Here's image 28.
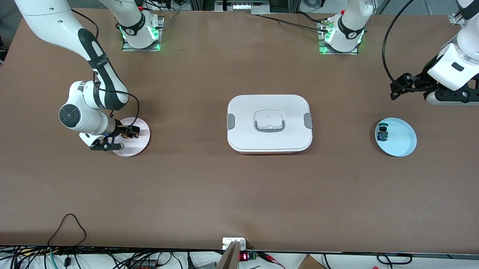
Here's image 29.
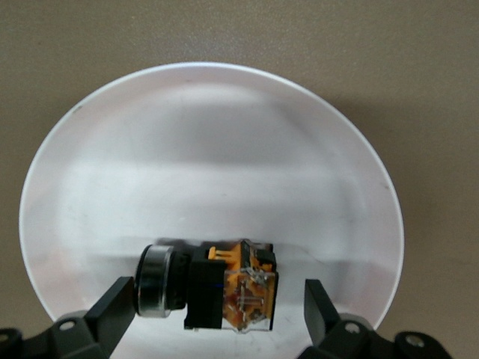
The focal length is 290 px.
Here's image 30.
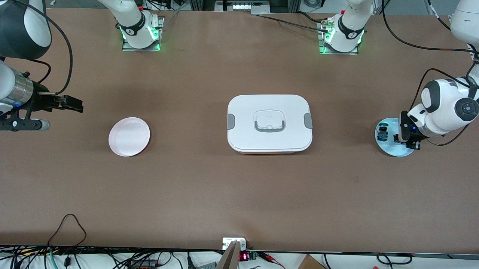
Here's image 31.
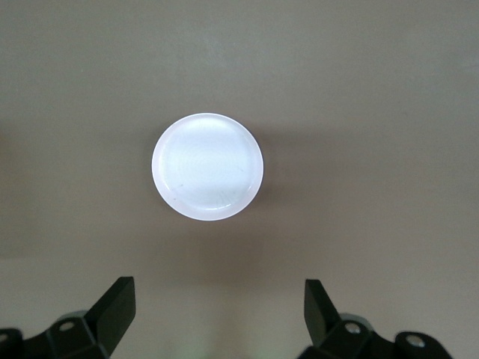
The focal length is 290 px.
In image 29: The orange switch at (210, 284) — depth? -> Roughly 13.5cm.
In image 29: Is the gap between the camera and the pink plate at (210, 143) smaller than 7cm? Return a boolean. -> False
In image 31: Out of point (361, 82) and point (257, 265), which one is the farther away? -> Point (257, 265) is farther.
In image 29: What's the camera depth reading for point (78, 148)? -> 13.8cm, roughly.
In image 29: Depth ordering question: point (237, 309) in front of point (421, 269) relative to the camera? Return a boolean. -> True
